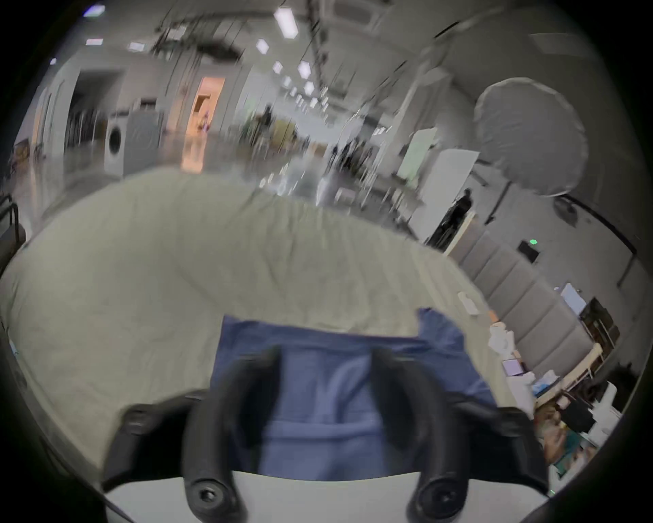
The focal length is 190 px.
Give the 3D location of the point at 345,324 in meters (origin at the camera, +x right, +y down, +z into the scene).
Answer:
(0.039, 0.130, 0.392)

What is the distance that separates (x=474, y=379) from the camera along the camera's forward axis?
1.205 feet

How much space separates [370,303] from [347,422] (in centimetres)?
29.7

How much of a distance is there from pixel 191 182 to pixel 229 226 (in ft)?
1.204

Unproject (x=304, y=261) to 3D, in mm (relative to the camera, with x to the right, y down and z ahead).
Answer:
(-59, -2, 508)

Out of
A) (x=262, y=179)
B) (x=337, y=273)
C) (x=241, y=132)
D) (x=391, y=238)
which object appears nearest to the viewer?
(x=337, y=273)

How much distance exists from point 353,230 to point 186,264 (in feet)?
2.131

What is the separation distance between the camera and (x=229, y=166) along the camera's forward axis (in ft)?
8.100

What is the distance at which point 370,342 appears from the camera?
374mm

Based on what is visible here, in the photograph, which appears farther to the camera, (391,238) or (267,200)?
(391,238)

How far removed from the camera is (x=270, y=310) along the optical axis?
0.342 meters

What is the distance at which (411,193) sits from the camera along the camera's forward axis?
10.521ft

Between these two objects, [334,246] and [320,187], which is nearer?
[334,246]

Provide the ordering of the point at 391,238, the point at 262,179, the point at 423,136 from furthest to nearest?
the point at 423,136
the point at 262,179
the point at 391,238

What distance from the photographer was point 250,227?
530 mm

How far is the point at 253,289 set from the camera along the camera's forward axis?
1.190 ft

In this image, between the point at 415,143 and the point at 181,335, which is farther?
the point at 415,143

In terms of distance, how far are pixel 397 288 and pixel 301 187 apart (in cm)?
264.5

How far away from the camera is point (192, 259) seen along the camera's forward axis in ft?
1.135

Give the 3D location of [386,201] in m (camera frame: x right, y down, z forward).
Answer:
(1.553, -1.603, 4.767)

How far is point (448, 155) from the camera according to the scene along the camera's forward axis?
2.757 meters

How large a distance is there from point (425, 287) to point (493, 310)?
1.806ft

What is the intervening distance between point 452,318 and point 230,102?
7611 millimetres
